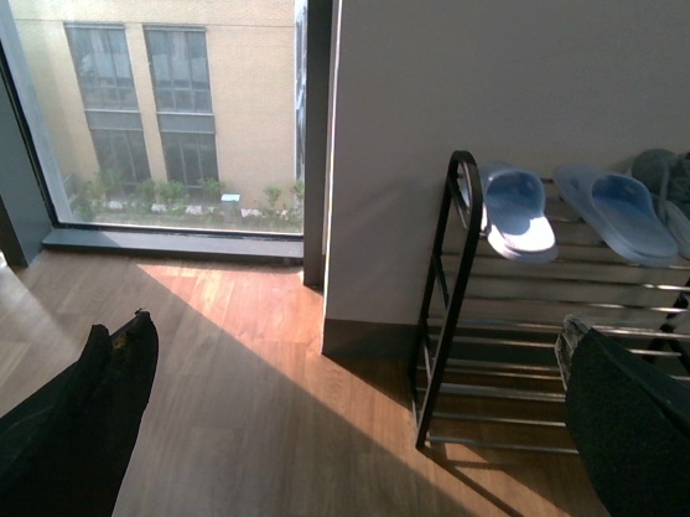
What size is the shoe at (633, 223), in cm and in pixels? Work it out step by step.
Physical span ≈ 16.8 cm
Endpoints: (578, 165), (670, 262)
Span in pixels = sqrt((670 - 578)^2 + (262 - 165)^2) = 134 px
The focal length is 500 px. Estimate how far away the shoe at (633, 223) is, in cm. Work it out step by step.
Depth = focal length * physical span / span in pixels = 500 * 16.8 / 134 = 62.7 cm
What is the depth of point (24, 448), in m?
0.063
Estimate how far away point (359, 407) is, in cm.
91.8
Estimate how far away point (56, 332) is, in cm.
115.8
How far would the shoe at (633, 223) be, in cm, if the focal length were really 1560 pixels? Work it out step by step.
Depth = focal length * physical span / span in pixels = 1560 * 16.8 / 134 = 195.6 cm
